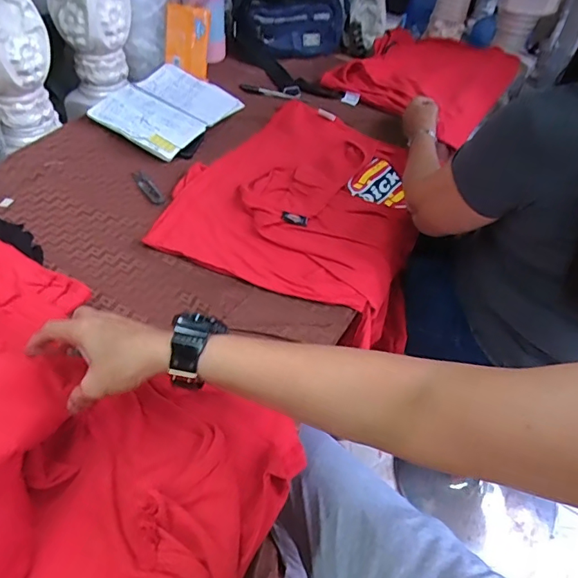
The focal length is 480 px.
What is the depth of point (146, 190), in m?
0.799
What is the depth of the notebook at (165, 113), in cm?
93.4
